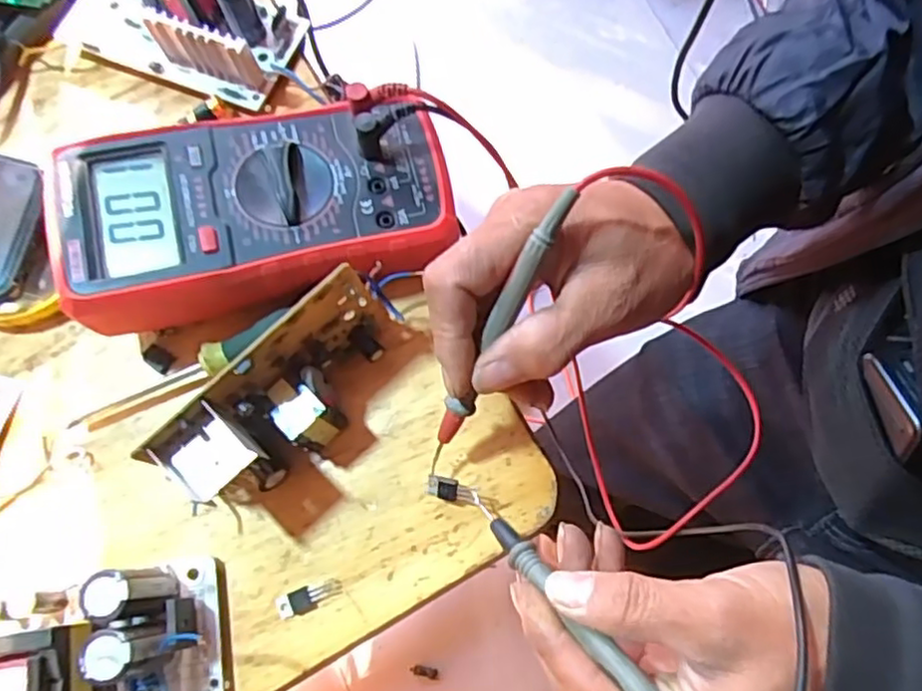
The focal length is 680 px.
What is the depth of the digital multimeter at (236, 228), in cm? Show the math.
Edge pixels: (47, 244), (450, 178)
True size: about 19.7 cm
Apparent size = sqrt((450 - 47)^2 + (244 - 178)^2) = 408 px
Depth = focal length * true size / apparent size = 680 * 19.7 / 408 = 32.8 cm
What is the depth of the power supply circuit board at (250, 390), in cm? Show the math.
Edge pixels: (178, 486), (377, 304)
True size: about 12.2 cm
Apparent size = sqrt((377 - 178)^2 + (486 - 304)^2) = 270 px
Depth = focal length * true size / apparent size = 680 * 12.2 / 270 = 30.7 cm
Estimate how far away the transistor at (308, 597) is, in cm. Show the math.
Edge pixels: (277, 609), (342, 587)
True size: about 3.2 cm
Apparent size = sqrt((342 - 277)^2 + (609 - 587)^2) = 69 px
Depth = focal length * true size / apparent size = 680 * 3.2 / 69 = 31.5 cm
